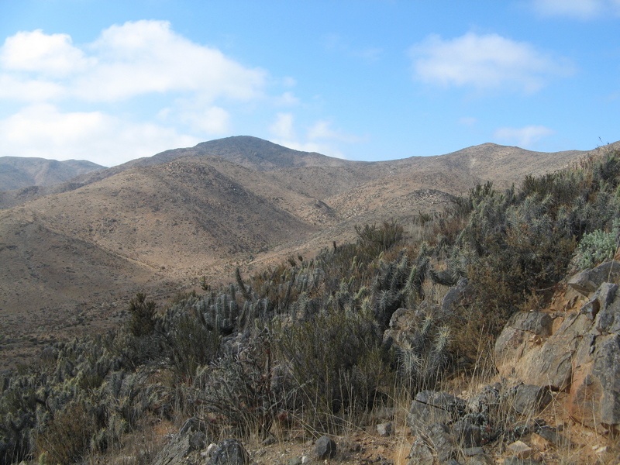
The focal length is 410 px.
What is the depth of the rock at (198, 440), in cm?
376.2
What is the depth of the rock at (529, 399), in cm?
329.1
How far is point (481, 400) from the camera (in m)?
3.36
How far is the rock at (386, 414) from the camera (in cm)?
384.1
